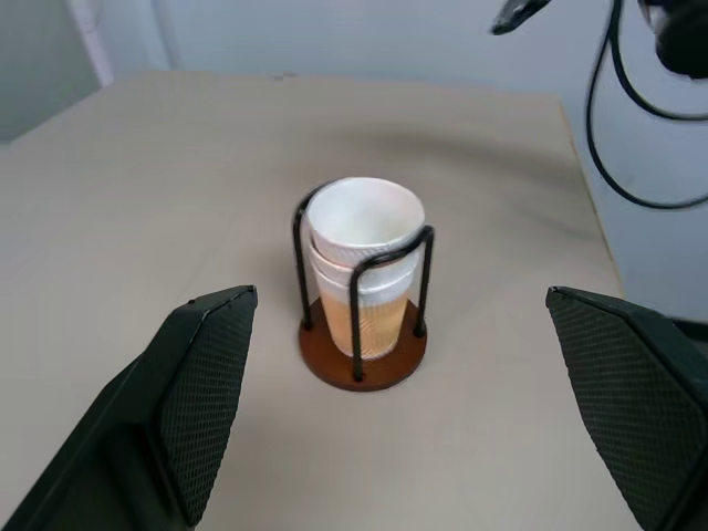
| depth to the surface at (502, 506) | 25.9 cm |
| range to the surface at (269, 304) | 38.1 cm |
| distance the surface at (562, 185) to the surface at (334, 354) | 34.8 cm |
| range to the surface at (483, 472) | 27.4 cm |
